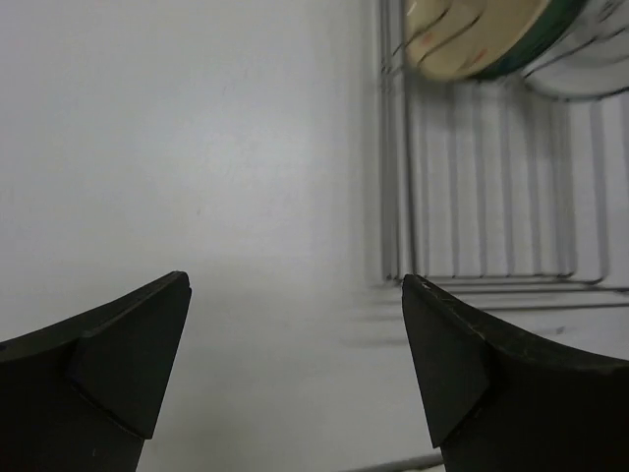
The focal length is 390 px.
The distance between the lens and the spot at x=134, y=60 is 0.328 m.
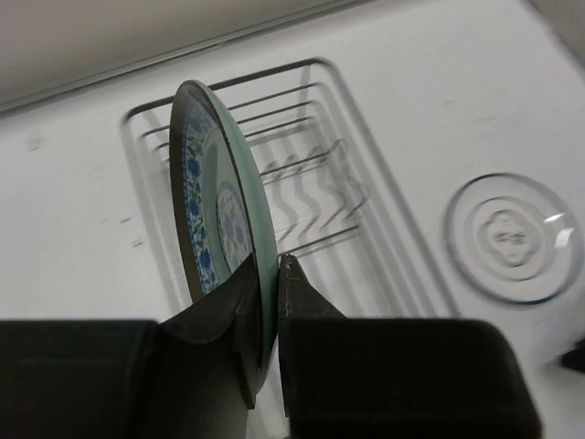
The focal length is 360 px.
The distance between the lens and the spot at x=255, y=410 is 0.410 m.
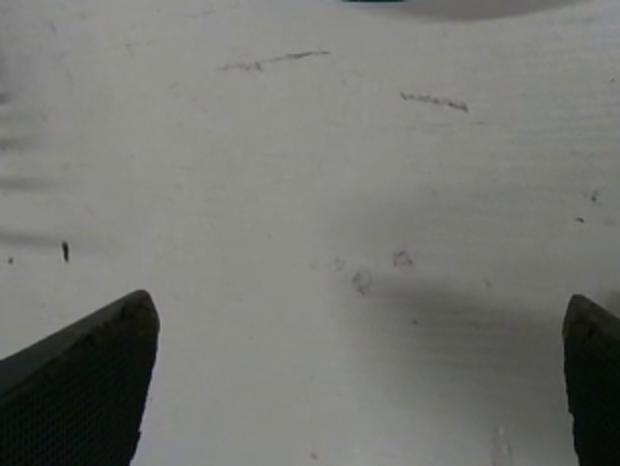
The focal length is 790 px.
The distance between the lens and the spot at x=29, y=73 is 0.256 m.
